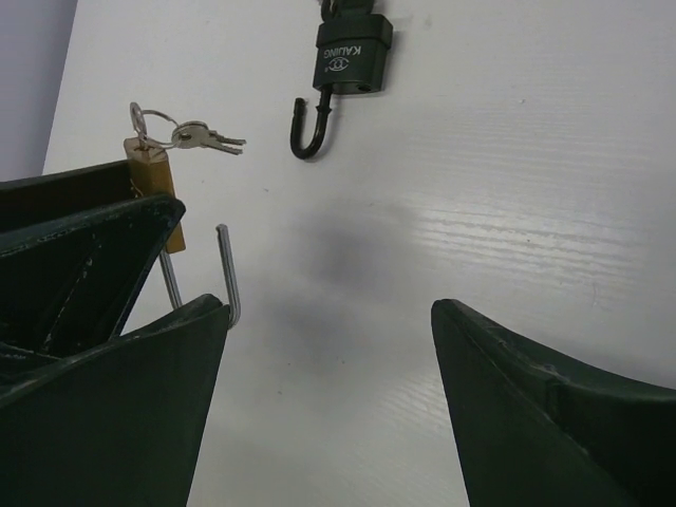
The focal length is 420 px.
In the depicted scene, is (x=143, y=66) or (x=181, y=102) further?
(x=143, y=66)

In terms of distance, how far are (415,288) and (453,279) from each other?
0.03 metres

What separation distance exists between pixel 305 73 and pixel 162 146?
0.19 m

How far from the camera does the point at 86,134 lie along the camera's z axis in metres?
0.58

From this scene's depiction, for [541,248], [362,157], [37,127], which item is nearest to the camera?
[541,248]

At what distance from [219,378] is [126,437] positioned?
0.31 meters

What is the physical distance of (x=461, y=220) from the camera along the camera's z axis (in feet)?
0.85

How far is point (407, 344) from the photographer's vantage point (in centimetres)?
27.2

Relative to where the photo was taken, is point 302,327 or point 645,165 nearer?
point 645,165

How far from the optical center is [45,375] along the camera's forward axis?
7.3cm

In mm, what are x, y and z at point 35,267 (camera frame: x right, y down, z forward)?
(-113, 7, 155)

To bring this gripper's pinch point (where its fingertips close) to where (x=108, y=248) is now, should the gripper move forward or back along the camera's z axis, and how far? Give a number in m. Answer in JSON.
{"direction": "forward", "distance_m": 0.021}

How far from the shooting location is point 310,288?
1.058 ft

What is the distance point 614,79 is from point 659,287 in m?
0.11

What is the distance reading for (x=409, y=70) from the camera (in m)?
0.29

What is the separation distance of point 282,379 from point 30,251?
0.22 meters

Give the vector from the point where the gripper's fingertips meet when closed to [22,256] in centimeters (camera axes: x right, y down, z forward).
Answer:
(-11.3, -1.6, 0.2)

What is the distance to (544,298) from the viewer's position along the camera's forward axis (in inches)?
9.00

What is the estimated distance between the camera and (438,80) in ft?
0.92

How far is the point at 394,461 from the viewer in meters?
0.27

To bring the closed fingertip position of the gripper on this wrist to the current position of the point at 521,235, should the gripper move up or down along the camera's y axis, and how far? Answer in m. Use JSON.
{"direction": "up", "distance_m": 0.027}

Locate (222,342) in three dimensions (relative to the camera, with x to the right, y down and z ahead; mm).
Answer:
(-40, 33, 147)

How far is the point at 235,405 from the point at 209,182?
210 mm

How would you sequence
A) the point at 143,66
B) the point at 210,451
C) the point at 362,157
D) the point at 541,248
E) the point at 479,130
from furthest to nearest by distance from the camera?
the point at 143,66, the point at 210,451, the point at 362,157, the point at 479,130, the point at 541,248

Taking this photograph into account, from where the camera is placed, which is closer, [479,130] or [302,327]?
[479,130]

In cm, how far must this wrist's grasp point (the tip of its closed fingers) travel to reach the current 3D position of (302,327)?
18.0

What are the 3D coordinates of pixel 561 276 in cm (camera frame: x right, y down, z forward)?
(12.4, 1.4, 22.5)
